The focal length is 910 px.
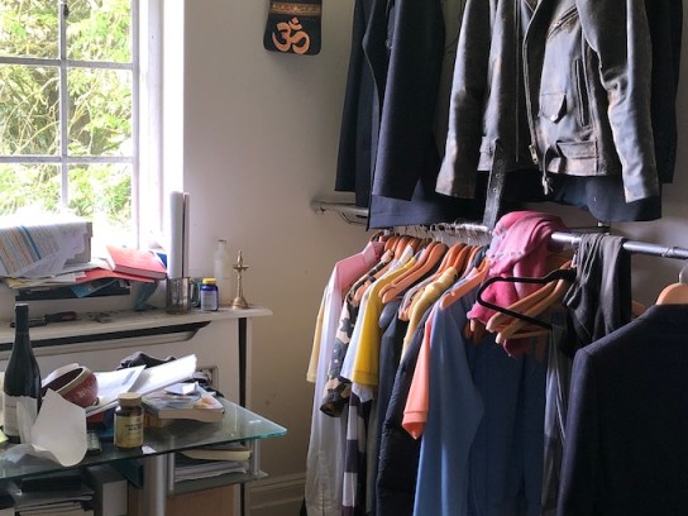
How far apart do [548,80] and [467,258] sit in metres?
0.55

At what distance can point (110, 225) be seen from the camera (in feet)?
9.18

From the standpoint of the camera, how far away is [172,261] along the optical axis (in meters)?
2.64

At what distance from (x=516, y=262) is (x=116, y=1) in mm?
1509

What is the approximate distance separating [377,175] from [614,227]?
62cm

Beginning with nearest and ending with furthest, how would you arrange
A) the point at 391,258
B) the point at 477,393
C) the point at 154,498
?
the point at 154,498 → the point at 477,393 → the point at 391,258

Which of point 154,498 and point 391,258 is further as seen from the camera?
point 391,258

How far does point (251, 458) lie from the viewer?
2.00 meters

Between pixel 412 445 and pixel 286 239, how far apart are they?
93cm

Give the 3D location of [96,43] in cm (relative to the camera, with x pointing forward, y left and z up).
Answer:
(272, 76, 66)

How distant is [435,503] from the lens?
2.16 m

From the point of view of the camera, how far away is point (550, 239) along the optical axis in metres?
2.06

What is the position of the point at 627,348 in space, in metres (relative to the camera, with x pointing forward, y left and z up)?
(1.83, -0.55, -0.17)

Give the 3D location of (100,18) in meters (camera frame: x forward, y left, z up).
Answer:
(2.72, 0.75, 0.74)

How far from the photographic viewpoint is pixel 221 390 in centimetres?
273

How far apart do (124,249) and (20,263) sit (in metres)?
0.36

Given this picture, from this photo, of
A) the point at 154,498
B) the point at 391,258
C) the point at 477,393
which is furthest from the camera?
the point at 391,258

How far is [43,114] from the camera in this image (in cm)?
264

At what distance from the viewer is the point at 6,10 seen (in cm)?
255

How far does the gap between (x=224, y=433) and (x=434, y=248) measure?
2.88ft

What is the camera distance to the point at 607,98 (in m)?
1.93

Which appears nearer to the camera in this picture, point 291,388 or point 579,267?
point 579,267

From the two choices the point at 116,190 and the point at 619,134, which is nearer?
the point at 619,134
